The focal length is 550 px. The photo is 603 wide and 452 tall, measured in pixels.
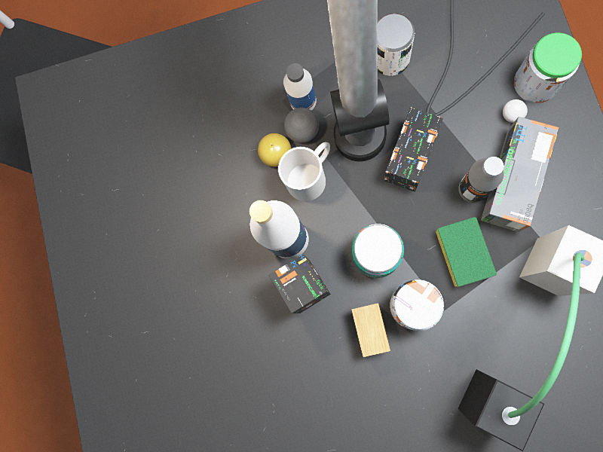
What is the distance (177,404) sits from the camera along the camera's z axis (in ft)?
3.388

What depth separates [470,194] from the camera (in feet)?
3.218

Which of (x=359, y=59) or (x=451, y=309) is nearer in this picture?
(x=359, y=59)

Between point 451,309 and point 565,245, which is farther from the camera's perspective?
point 451,309

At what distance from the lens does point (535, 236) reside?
100.8 centimetres

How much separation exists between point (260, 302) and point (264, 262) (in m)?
0.076

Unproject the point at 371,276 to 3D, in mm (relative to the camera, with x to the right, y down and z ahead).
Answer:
(128, 93, 1010)

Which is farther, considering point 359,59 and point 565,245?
point 565,245

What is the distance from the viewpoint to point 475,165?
916 millimetres

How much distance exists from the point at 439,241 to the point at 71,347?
73.3 cm

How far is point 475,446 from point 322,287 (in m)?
0.396

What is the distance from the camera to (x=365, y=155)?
3.387 feet

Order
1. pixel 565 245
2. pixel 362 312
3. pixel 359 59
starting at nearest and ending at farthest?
1. pixel 359 59
2. pixel 565 245
3. pixel 362 312

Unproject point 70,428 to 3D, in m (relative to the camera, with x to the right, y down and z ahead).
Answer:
(-0.817, 0.715, 1.950)

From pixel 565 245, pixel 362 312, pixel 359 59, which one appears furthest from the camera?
pixel 362 312

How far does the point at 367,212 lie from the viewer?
104.9 cm

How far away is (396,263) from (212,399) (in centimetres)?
42.8

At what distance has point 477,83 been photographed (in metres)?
1.058

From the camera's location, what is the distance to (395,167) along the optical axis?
981 millimetres

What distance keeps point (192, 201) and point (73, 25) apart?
1.507m

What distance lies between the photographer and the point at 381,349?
0.954m

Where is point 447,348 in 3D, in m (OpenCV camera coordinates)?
(0.263, 0.221, 0.995)

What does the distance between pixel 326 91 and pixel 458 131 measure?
0.268 meters
